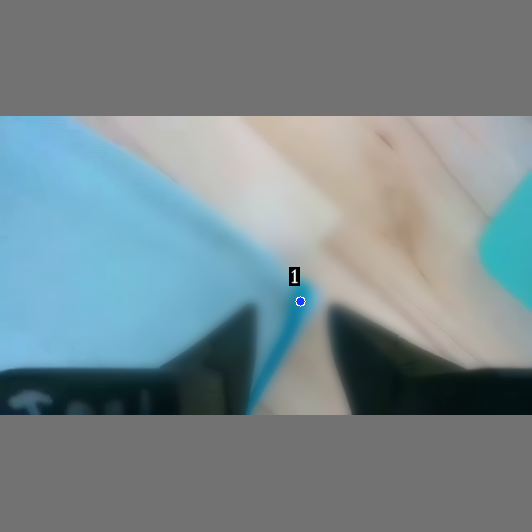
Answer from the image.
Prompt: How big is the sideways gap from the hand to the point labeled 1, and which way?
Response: Right by 0.6 centimeters.

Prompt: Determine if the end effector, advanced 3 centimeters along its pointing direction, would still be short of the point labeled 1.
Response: No.

